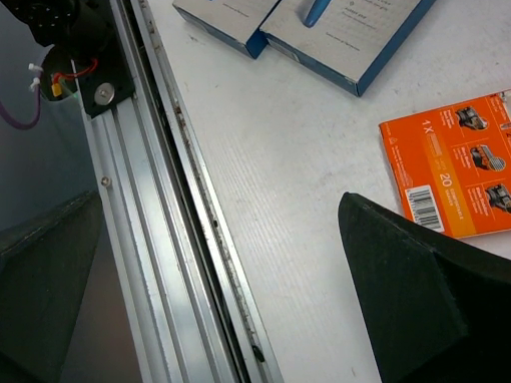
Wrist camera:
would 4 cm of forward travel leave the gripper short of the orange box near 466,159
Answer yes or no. yes
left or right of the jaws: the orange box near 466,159 right
